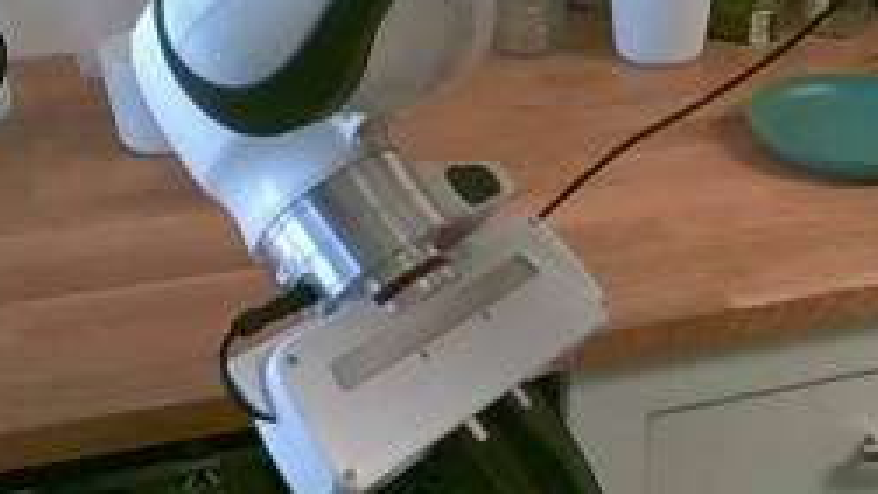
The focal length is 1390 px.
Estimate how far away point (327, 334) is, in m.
0.624
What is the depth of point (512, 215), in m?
0.712
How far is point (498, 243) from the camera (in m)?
0.706
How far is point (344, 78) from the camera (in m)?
0.561
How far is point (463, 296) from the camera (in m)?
0.680
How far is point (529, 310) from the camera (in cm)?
69.3
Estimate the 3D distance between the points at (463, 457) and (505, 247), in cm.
11.5
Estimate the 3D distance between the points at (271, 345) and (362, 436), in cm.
5.7
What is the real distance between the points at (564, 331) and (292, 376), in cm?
15.4
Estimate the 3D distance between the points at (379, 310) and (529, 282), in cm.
9.1
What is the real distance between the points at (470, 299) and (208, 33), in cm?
20.2
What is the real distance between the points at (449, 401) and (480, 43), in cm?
16.9
